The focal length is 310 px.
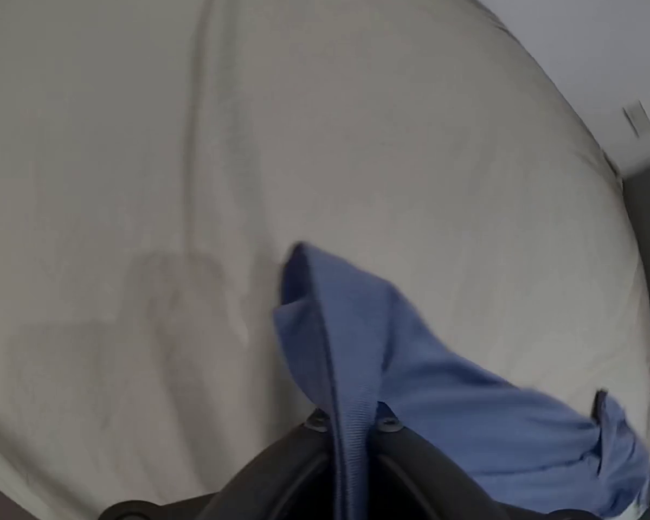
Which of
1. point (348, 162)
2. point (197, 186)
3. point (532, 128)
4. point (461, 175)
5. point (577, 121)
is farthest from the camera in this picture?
point (577, 121)

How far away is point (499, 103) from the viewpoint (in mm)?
461

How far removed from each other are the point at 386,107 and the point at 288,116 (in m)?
0.117

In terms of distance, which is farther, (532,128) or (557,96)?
(557,96)

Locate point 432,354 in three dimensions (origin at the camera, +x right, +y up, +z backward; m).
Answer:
(0.078, -0.070, -0.210)

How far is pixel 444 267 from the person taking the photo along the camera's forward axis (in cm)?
25.5

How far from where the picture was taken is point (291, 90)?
0.239m

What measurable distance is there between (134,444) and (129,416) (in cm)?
1.6

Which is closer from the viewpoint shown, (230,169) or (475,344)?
(230,169)

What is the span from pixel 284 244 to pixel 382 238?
0.261 ft

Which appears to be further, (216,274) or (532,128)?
(532,128)

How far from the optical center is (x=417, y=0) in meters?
0.485

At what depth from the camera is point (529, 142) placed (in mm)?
472

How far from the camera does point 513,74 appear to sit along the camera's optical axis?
60.6 cm

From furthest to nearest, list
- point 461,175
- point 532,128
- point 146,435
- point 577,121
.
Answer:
point 577,121
point 532,128
point 461,175
point 146,435

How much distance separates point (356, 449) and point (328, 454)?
0.035ft

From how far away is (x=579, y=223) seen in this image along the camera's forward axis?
48.1cm

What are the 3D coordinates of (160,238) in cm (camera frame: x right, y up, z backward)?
(-9.6, 1.2, -16.5)

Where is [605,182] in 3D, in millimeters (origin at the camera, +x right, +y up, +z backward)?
(1066, 313, -829)

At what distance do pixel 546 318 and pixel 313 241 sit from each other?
315mm

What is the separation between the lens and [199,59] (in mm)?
206

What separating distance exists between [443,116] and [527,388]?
0.331m

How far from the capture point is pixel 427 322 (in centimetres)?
22.7
